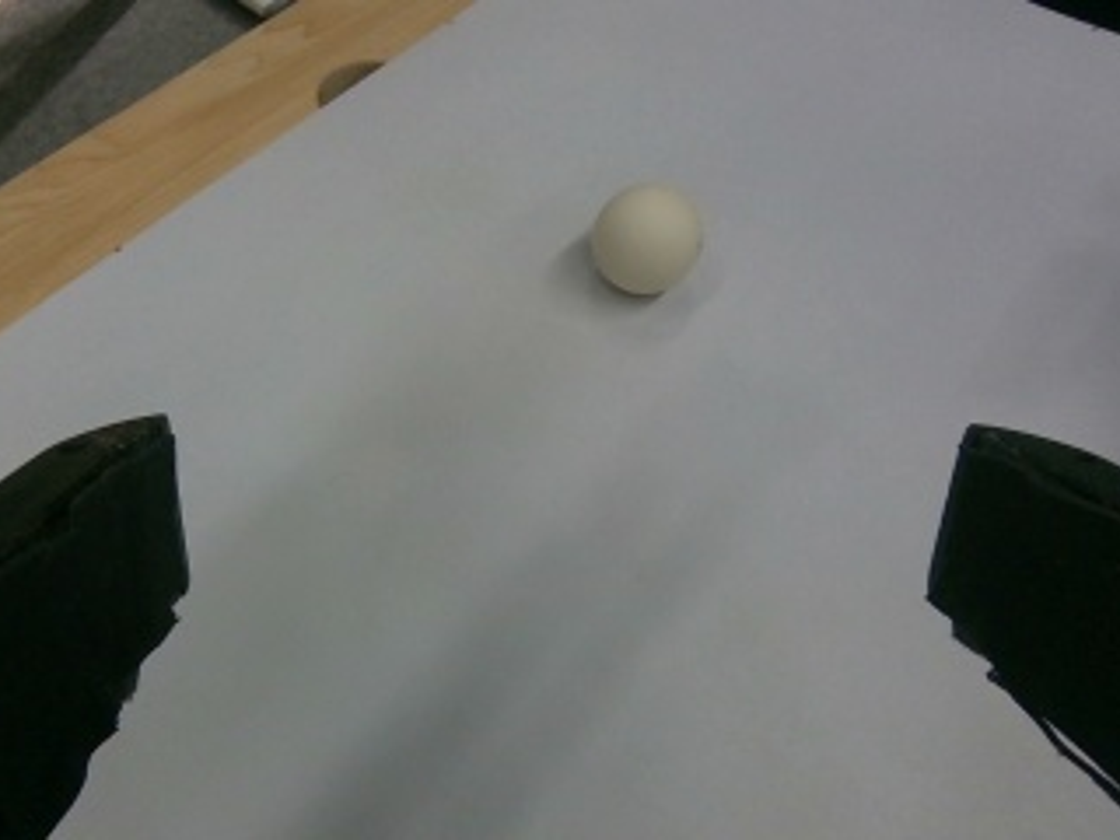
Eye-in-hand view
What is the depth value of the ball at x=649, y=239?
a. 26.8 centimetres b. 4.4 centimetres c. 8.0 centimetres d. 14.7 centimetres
a.

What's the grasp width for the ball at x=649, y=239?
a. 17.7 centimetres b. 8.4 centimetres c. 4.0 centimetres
c.

